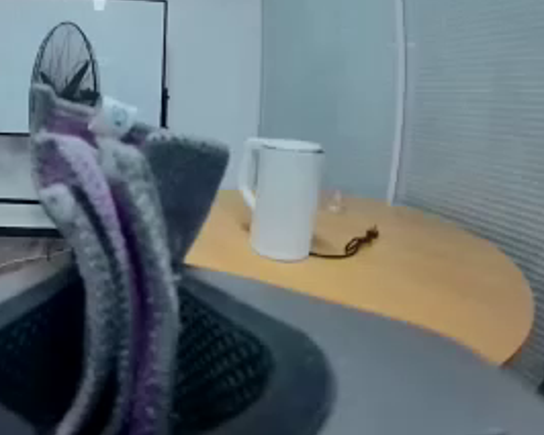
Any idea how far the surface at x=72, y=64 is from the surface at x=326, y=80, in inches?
around 49.4 inches

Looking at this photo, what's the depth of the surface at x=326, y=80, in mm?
around 1573 millimetres

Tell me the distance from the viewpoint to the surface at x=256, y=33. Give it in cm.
around 204.8 centimetres

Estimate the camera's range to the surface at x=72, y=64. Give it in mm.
around 968 millimetres

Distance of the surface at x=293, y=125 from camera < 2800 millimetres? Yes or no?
yes

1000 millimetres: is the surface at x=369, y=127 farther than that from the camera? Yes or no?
yes

